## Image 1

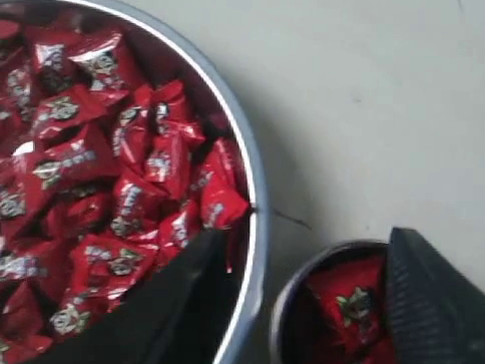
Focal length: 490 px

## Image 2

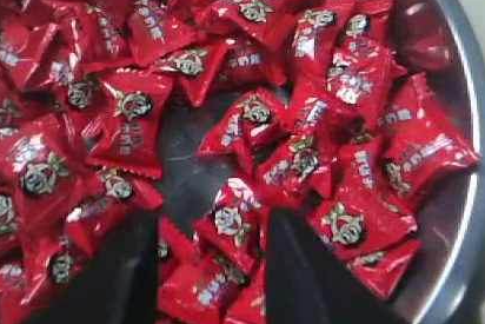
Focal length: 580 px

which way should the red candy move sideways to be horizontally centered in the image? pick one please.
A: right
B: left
A
